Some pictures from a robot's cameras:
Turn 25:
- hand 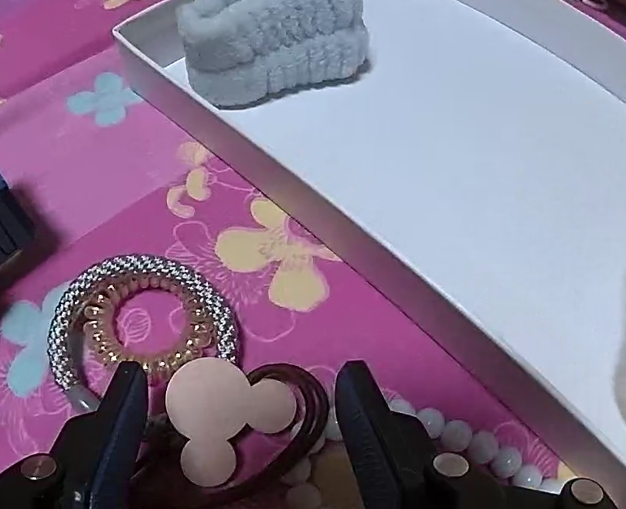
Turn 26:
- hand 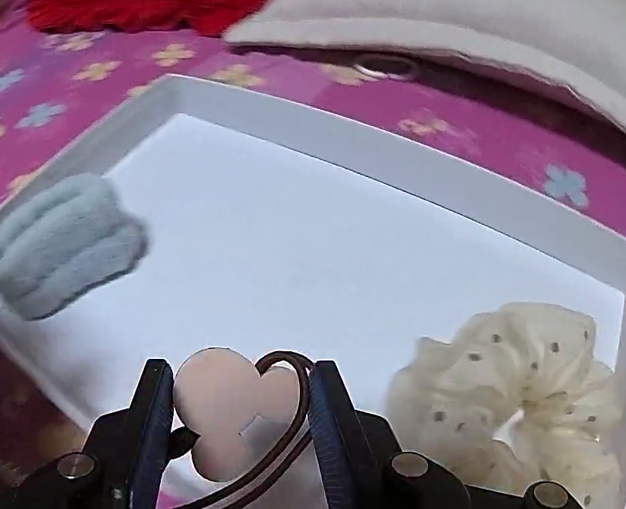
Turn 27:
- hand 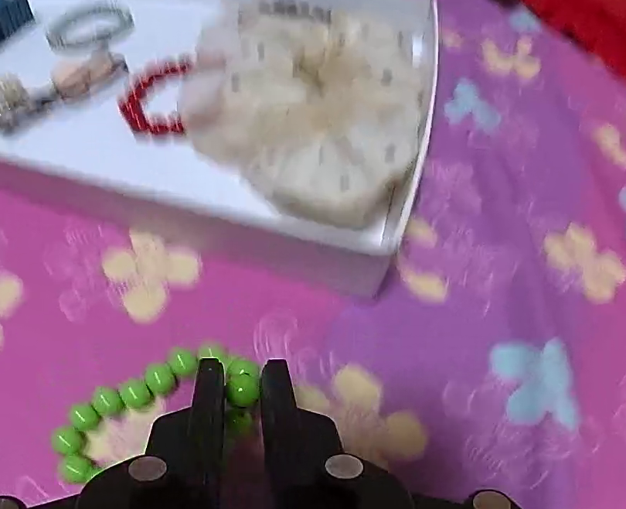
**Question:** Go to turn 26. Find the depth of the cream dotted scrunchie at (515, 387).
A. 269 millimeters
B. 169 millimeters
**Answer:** B

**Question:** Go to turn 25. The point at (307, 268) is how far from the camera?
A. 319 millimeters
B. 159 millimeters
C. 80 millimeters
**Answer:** B

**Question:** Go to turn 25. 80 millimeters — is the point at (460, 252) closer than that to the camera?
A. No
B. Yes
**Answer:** A

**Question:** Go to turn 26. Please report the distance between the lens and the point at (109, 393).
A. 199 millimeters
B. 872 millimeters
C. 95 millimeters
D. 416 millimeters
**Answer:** A

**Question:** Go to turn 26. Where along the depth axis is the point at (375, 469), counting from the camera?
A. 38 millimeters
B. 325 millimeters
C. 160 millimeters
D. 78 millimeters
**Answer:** D

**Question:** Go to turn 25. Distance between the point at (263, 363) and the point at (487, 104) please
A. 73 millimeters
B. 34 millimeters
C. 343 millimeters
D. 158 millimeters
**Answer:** D

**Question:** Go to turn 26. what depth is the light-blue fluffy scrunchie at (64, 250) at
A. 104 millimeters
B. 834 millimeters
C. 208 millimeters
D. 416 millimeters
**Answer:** C

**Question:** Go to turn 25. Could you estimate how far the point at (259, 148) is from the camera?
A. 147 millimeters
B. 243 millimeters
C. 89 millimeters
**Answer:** A

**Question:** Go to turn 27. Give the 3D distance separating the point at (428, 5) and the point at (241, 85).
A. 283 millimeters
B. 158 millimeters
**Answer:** B

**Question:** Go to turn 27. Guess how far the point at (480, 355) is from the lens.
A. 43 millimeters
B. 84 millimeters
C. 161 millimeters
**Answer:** C

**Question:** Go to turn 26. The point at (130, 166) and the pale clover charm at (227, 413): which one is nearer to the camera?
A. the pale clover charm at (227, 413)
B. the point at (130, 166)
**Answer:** A

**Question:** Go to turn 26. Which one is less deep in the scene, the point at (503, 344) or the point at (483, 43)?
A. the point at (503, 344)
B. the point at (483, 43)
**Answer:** A

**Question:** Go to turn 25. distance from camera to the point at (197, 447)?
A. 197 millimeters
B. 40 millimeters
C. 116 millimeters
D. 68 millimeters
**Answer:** C

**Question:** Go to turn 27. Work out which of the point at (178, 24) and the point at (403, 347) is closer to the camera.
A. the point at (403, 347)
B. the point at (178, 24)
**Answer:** A

